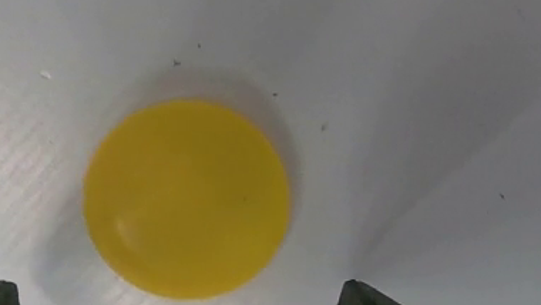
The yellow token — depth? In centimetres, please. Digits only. 15.0
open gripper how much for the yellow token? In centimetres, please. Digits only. 5.0
